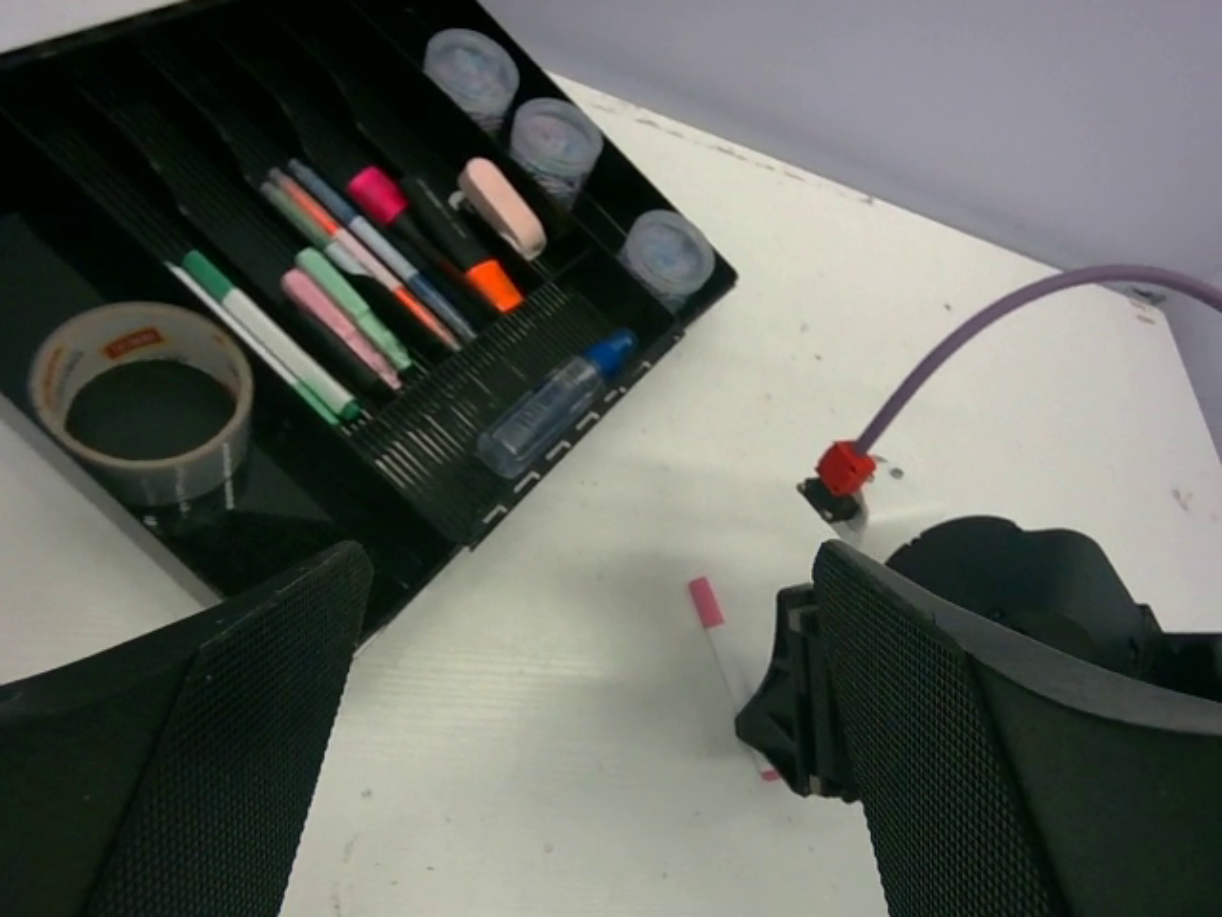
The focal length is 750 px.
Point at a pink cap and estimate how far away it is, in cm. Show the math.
Location: (371, 190)
Edges: (359, 172), (396, 216)
Size in the image = √((396 - 359)² + (216 - 172)²) = 57 px
Physical size ≈ 3.4 cm
Depth = focal length × physical size / size in the image = 750 × 3.4 / 57 = 44.7 cm
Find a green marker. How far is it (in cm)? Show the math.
Location: (312, 262)
Edges: (302, 252), (409, 364)
Size in the image = √((409 - 302)² + (364 - 252)²) = 155 px
Physical size ≈ 8.2 cm
Depth = focal length × physical size / size in the image = 750 × 8.2 / 155 = 39.7 cm
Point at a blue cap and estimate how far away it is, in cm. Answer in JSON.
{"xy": [608, 354], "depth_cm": 46.3}
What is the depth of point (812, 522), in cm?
51.7
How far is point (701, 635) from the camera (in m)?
0.446
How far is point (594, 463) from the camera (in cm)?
46.2
